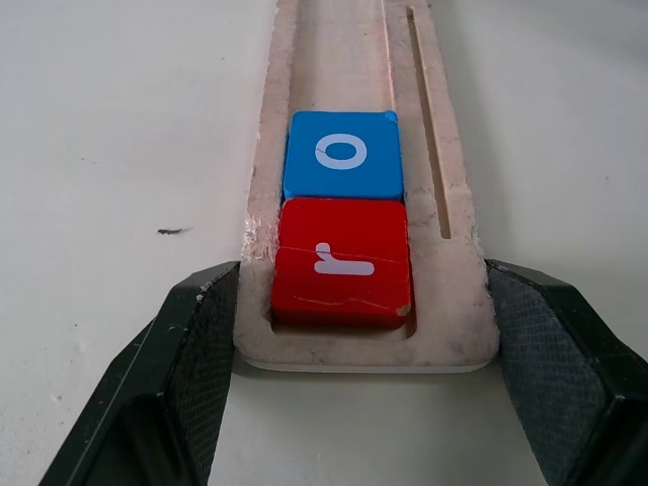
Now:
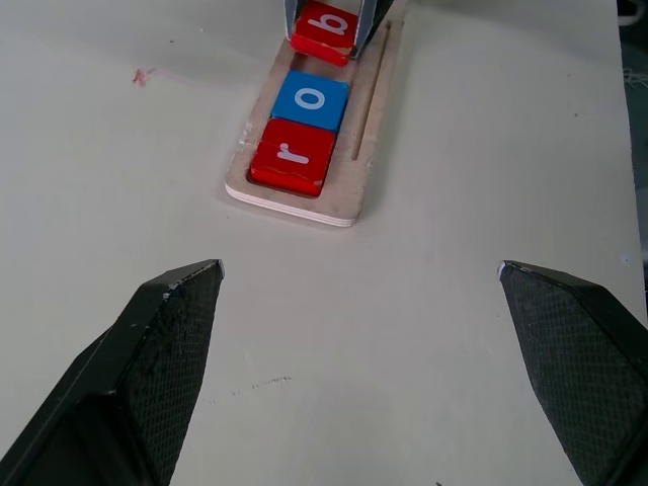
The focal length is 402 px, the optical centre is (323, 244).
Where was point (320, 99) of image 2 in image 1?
moved
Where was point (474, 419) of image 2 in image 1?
out of view
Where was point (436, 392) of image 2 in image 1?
hidden
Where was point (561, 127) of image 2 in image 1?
out of view
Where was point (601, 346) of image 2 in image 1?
on the gripper
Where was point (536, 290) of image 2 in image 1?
on the gripper
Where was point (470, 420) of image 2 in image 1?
out of view
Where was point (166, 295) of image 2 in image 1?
on the gripper
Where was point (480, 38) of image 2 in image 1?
out of view
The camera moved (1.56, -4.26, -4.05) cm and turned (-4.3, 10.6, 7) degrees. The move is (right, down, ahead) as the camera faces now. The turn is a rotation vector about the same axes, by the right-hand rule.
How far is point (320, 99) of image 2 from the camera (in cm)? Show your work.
In image 1: it moved, so can't triangulate
Estimated depth ≈ 19.2 cm
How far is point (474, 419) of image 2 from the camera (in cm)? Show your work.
In image 1: out of view, so can't triangulate
Estimated depth ≈ 14.9 cm
